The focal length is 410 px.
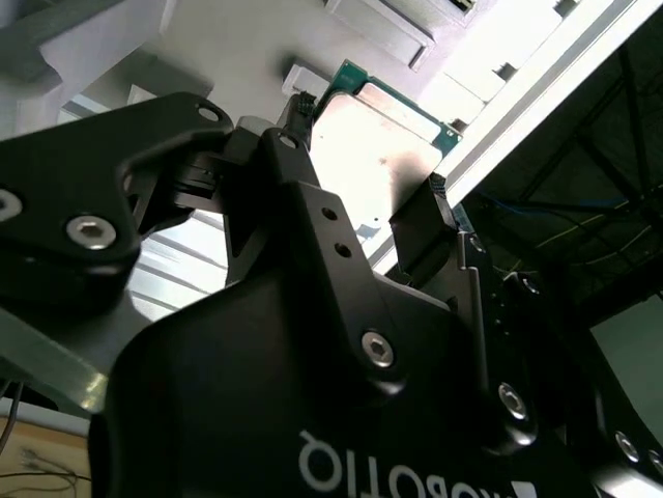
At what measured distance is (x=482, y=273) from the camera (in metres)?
0.112

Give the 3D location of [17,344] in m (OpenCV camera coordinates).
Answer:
(-0.046, 0.014, 0.060)

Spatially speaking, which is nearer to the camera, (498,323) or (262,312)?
(262,312)

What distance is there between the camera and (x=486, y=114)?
0.840ft

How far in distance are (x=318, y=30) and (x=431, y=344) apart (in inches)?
7.55

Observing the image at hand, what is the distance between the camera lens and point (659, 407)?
3.281 ft

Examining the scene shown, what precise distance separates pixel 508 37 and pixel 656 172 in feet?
4.299

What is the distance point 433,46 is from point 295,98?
0.108 m

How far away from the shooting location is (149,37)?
21.3cm

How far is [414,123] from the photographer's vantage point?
0.148m

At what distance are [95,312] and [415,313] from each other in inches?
2.52

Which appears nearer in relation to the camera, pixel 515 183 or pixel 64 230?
pixel 64 230

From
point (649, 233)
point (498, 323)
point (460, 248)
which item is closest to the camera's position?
point (498, 323)

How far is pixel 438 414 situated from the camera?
76 millimetres

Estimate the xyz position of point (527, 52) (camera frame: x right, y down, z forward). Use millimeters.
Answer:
(113, -111, 232)

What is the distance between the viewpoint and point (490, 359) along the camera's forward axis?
3.30 inches

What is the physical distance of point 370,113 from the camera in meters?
0.143

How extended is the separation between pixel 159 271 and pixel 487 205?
3.664ft

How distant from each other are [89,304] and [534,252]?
1.508 metres

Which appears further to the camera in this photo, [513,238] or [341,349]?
[513,238]

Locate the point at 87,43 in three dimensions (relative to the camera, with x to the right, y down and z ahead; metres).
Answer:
(-0.082, -0.069, 0.138)

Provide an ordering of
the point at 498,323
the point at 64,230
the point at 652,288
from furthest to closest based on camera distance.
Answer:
1. the point at 652,288
2. the point at 498,323
3. the point at 64,230

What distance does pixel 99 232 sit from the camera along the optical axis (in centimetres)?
6.4
